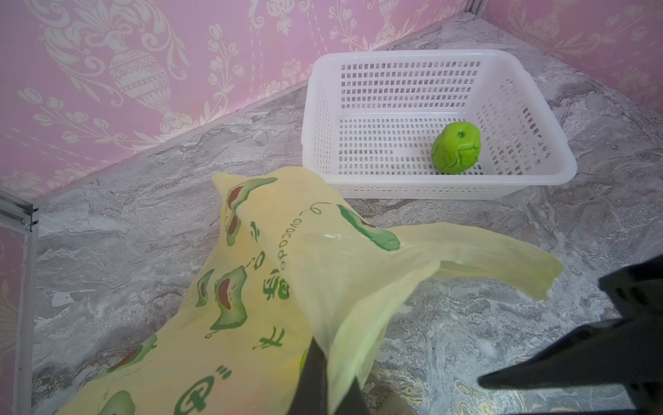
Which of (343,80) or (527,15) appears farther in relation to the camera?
(527,15)

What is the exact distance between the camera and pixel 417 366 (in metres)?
0.289

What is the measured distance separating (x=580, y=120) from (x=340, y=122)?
0.476 metres

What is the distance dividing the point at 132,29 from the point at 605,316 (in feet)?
2.547

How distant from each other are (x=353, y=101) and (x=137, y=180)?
0.451 meters

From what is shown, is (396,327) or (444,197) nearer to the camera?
(396,327)

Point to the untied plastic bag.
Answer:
(273, 274)

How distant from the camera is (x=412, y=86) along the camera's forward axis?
1.507 feet

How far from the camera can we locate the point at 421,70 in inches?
17.27

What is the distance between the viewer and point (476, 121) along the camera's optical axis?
18.13 inches

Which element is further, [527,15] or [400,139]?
[527,15]

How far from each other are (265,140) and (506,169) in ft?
1.430

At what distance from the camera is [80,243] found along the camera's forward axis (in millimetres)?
389

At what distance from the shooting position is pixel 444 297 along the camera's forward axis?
32.4 cm

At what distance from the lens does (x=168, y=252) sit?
37.4 centimetres

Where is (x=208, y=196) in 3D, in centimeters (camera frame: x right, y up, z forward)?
(-21.7, 1.1, 42.0)

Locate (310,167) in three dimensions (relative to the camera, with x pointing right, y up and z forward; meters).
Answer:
(-0.024, 0.045, 0.316)

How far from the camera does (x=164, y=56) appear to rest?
1.338 feet
